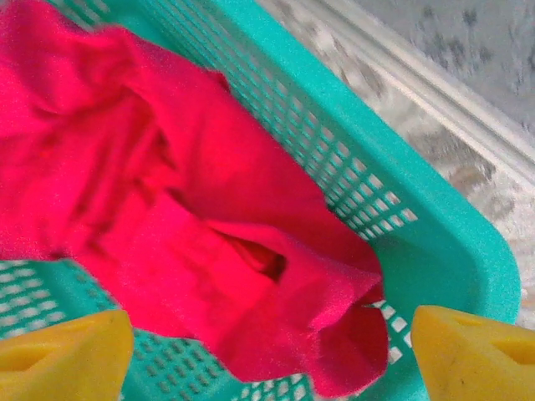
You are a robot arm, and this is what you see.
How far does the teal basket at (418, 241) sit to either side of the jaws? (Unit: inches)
Approximately 2.7 in right.

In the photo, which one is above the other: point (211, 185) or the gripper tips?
Point (211, 185) appears above the gripper tips in the photo.

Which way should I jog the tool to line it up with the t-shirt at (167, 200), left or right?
Should be left.

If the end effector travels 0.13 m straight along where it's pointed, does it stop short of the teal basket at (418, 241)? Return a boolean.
false

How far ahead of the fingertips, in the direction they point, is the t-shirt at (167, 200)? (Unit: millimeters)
85 mm or so.

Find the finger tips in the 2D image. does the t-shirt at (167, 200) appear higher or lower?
In the 2D image, the t-shirt at (167, 200) appears higher than the finger tips.

